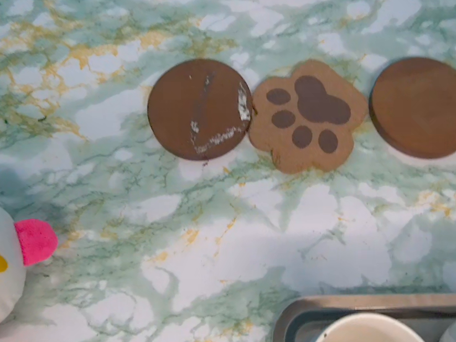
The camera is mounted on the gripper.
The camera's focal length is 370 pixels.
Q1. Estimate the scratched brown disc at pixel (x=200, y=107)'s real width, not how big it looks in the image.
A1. 11.1 cm

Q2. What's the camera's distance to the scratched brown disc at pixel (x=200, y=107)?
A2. Maybe 39.5 cm.

